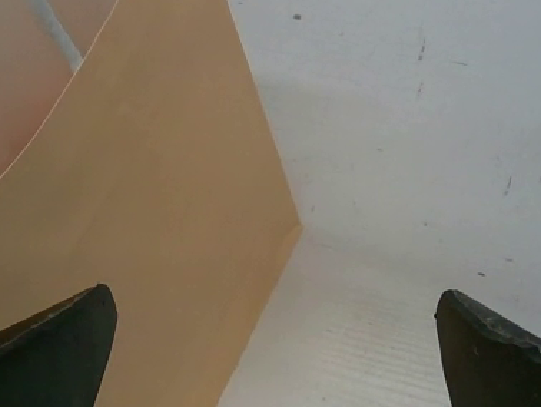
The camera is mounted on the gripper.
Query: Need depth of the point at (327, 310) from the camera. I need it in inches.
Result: Around 15.1 in.
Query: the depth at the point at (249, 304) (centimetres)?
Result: Around 35.3 cm.
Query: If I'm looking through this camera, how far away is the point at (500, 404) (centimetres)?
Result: Around 10.2 cm.
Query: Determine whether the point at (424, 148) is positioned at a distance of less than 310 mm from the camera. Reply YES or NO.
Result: NO.
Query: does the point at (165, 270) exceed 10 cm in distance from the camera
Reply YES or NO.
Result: YES.
